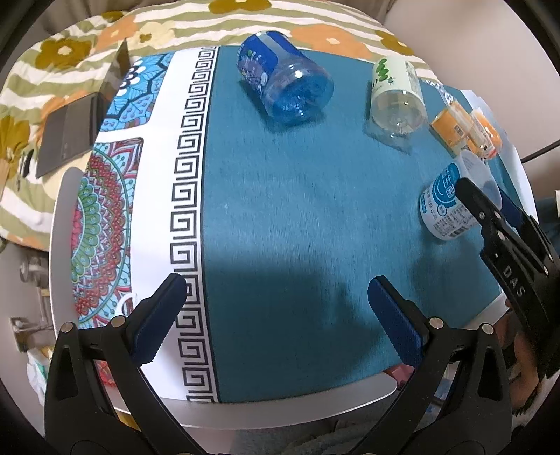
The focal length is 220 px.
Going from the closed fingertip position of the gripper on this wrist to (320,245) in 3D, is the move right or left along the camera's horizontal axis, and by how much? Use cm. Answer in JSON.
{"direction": "right", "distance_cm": 3.3}

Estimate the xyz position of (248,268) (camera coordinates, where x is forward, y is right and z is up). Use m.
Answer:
(0.155, -0.022, -0.040)

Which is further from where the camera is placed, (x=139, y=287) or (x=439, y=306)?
(x=439, y=306)

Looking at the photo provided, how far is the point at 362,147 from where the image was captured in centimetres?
20.1

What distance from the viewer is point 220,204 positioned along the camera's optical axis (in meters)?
0.166

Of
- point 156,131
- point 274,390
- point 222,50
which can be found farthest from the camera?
point 222,50

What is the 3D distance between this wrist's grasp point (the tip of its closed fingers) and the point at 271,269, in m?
0.028

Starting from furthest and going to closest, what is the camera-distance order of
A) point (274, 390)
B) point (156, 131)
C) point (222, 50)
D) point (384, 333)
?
point (222, 50), point (156, 131), point (384, 333), point (274, 390)

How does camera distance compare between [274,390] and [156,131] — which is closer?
[274,390]

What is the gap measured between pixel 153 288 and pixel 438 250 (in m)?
0.270

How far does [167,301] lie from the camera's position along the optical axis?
0.270ft

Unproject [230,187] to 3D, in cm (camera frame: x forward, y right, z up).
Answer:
(17.1, -3.9, 2.2)

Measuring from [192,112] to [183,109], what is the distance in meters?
0.012

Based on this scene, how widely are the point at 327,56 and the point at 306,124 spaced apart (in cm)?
15.8

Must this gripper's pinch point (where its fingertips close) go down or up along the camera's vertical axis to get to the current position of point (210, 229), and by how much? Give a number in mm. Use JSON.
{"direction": "up", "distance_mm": 23}

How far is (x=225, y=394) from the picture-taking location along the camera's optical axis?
4.76 inches

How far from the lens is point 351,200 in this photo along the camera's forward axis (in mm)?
183

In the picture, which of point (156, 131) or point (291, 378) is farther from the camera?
point (156, 131)

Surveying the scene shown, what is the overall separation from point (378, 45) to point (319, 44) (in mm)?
309

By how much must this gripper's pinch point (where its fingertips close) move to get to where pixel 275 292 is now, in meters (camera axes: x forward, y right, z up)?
(0.022, -0.002, -0.023)

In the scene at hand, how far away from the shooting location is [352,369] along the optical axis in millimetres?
139

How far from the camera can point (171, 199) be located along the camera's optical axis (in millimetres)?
161

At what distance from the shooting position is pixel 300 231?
0.169m

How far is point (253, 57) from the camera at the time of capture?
15.4 cm

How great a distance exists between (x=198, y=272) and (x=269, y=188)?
0.086 metres

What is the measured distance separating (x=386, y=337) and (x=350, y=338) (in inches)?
1.45

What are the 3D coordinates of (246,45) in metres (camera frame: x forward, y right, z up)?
(0.156, -0.030, 0.159)
